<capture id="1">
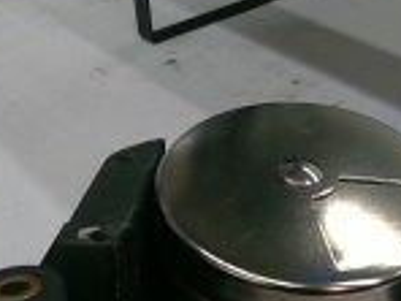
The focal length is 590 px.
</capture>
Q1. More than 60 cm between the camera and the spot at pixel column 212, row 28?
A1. no

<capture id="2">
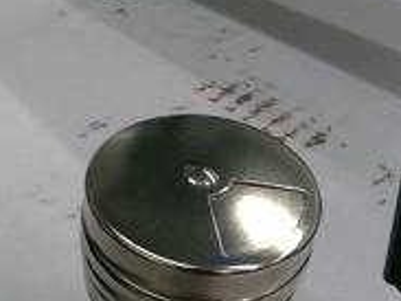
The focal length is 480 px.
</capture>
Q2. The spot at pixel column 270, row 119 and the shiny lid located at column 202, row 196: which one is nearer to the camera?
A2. shiny lid located at column 202, row 196

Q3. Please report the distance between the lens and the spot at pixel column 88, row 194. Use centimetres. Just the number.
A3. 7.7

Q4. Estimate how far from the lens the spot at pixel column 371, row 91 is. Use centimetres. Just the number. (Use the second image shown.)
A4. 27.8

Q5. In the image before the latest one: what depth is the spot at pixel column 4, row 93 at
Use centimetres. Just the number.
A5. 32.9

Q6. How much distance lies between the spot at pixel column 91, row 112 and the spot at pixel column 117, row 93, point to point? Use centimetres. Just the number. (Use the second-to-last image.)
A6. 2.2

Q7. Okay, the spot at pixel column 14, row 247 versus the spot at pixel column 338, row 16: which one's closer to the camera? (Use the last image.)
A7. spot at pixel column 14, row 247

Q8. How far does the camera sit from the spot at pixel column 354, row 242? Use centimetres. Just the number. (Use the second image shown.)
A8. 18.5

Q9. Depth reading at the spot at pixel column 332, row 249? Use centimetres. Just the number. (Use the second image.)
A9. 18.1

